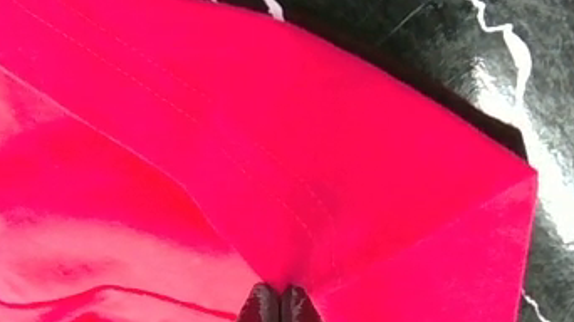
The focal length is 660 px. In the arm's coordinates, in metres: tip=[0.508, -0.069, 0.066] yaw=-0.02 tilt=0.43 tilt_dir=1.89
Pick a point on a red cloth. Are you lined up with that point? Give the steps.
Red cloth: pixel (118, 156)
Spot straight below the gripper: (298, 233)
Offset right in the image ≈ -0.052 m
Offset up in the image ≈ 0.016 m
Image right, in the arm's axes = (cos(yaw), sin(yaw)) = (cos(-0.02), sin(-0.02)) = (1.000, -0.020)
Image up, in the arm's axes = (-sin(yaw), cos(yaw)) = (0.020, 1.000)
Move = offset right * image right + offset up * image up = -0.052 * (1.000, -0.020) + 0.016 * (0.020, 1.000) = (-0.052, 0.017) m
Goal = tip + move = (0.508, -0.069) + (-0.052, 0.017) = (0.456, -0.052) m
Length of the move = sqrt((-0.052)^2 + 0.017^2) = 0.055 m
Lined up (within 0.02 m)? 0.055 >= 0.02, so no
